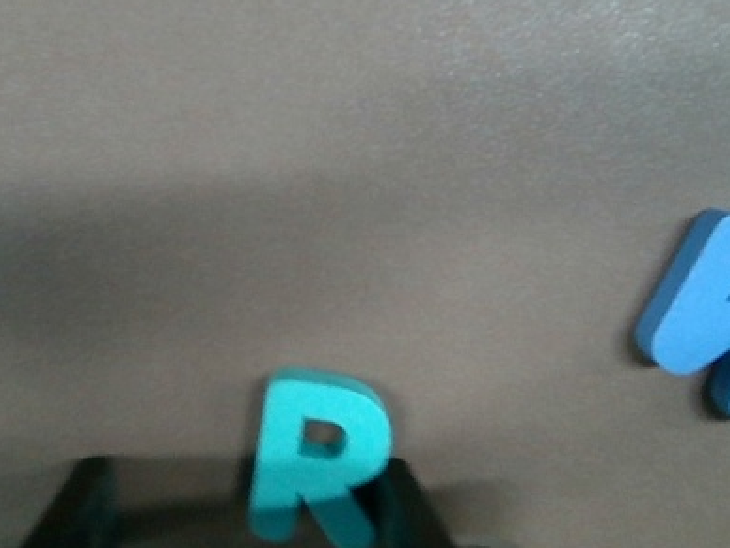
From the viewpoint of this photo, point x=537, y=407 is 15 cm away.
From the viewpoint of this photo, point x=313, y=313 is 15 cm away.
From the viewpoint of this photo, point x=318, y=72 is 14 cm away.
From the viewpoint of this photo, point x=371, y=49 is 14 cm away.
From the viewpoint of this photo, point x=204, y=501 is 15 cm away.
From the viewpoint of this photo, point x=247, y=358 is 15 cm away.
